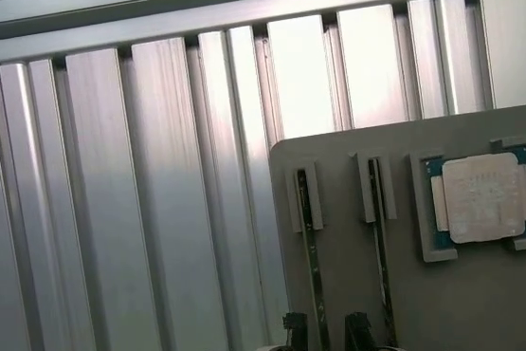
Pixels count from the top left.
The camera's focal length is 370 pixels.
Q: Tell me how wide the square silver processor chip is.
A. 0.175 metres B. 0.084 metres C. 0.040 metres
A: C
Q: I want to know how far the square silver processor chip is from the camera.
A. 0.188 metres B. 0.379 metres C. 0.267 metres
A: A
